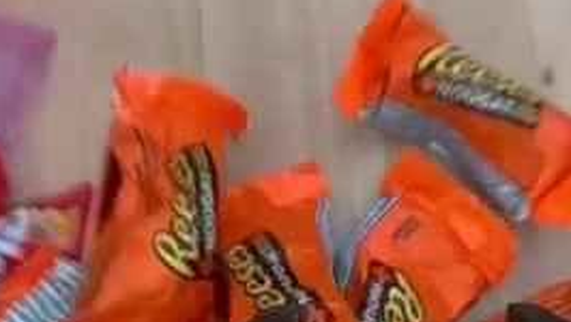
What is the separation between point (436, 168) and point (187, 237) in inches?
2.49

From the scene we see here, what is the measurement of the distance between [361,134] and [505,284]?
0.06 m

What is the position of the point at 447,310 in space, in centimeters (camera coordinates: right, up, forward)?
(3.8, -3.5, 15.8)

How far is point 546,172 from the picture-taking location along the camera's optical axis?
16.3 centimetres

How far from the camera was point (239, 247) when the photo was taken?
0.509 ft

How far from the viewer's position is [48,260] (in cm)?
16.6

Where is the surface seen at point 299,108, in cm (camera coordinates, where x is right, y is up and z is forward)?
(0.4, 1.4, 19.3)

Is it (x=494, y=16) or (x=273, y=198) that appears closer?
(x=273, y=198)

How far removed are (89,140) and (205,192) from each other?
0.159 ft

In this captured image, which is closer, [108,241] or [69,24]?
[108,241]

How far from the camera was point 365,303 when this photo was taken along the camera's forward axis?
5.99 inches

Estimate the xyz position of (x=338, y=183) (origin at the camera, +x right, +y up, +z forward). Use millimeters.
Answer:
(14, -6, 185)

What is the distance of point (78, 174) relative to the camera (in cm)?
19.0

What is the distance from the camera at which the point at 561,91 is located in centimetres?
19.0

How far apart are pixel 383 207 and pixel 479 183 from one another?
0.03m

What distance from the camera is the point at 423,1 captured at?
0.20 m

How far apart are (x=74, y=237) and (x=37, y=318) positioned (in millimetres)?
24

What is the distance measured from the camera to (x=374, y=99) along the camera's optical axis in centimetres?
17.4

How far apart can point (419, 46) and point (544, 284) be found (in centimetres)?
6.8

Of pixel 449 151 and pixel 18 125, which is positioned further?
pixel 18 125

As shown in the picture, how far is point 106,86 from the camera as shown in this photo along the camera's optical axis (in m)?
0.20
